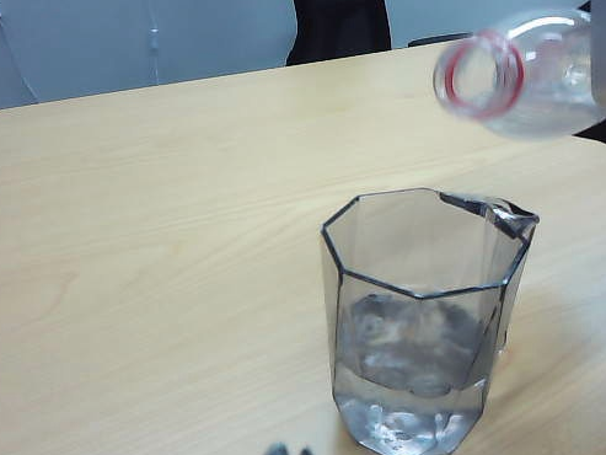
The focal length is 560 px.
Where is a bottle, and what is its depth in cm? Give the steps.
Location: (514, 78)
Opposite edges: (506, 19), (525, 138)
Apparent size = sqrt((525 - 506)^2 + (138 - 19)^2) = 121 px
Physical size ≈ 5.1 cm
Depth = focal length * physical size / apparent size = 560 * 5.1 / 121 = 23.6 cm
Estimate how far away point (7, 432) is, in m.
0.26
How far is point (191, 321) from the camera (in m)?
0.33
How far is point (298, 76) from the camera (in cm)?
73.3
